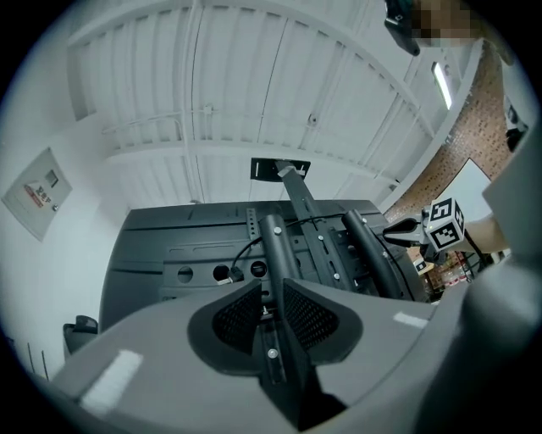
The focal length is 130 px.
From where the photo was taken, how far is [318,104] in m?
1.098

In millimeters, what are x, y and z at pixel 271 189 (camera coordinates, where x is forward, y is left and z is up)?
(2015, -34, 475)

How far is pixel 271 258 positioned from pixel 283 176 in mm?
287

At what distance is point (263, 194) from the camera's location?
2.074m

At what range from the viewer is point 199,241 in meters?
0.315

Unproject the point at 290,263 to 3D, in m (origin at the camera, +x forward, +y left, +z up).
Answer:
(0.185, -0.033, -0.067)

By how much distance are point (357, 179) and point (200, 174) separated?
2.733 metres

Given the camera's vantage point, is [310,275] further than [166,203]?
No

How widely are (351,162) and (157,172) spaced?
2.915m

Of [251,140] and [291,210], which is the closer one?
[291,210]

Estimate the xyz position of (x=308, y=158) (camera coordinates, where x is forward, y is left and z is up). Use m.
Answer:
(1.491, -0.499, 0.773)

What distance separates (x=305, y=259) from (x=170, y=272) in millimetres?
253

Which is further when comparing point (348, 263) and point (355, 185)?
point (355, 185)

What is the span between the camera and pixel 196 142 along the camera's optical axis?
3.760 feet

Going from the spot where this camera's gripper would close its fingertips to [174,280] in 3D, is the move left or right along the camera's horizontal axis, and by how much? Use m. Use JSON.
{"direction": "left", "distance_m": 0.171}

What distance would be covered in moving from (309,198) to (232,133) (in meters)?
1.356

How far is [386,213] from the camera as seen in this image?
2622mm

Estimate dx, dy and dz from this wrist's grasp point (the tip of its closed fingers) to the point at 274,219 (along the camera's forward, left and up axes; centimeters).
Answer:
(12.2, -0.2, 5.3)

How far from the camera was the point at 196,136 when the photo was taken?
1150 millimetres

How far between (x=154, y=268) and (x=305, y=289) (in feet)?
1.180

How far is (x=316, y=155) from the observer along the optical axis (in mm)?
1566

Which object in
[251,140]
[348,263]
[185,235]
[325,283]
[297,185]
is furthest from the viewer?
[251,140]

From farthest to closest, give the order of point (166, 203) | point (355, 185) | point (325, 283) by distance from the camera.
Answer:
point (355, 185) > point (166, 203) > point (325, 283)

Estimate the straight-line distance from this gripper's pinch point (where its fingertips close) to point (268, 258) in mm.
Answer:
92

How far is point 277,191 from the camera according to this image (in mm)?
2069

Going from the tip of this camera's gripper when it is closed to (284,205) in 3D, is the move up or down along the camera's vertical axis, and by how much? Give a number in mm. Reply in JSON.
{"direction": "up", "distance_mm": 104}

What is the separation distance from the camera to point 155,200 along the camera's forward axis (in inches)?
63.94
